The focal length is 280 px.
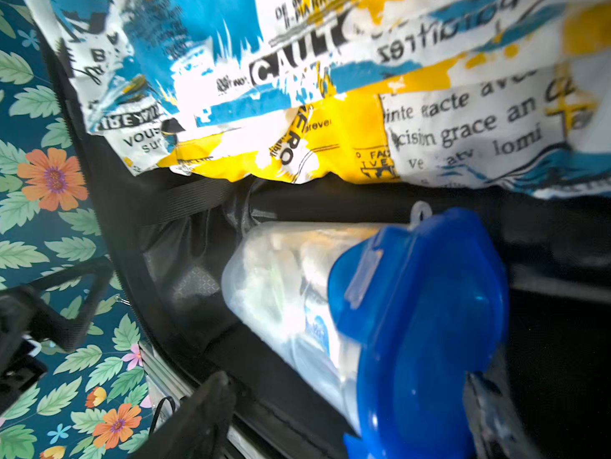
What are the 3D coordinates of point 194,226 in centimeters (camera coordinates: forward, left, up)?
(24.3, 8.7, 0.3)

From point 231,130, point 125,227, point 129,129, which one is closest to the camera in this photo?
point 231,130

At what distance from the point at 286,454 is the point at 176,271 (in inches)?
6.30

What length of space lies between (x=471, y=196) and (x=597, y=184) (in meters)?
0.049

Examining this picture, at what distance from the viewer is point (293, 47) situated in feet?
0.352

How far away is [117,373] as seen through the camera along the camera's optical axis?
0.710m

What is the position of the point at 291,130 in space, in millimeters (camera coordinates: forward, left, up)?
(158, 6, 52)

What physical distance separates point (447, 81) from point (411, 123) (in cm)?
2.0

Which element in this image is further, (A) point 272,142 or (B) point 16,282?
(B) point 16,282

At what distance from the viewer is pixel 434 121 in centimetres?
9.2

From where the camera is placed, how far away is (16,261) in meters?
0.574

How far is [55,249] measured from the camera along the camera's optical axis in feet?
1.987

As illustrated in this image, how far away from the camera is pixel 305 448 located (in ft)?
0.430

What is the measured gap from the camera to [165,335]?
0.778 feet

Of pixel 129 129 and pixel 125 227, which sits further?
pixel 125 227

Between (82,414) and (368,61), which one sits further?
(82,414)

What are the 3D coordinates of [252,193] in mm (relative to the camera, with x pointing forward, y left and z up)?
(222, 38, 26)

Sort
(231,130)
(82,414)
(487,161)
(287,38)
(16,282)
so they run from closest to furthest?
(487,161) < (287,38) < (231,130) < (16,282) < (82,414)

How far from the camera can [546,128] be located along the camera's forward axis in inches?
2.84

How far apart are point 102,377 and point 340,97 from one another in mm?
811

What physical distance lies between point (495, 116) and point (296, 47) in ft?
0.244

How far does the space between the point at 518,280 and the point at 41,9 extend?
28.8 cm

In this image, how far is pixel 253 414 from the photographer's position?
0.513 feet
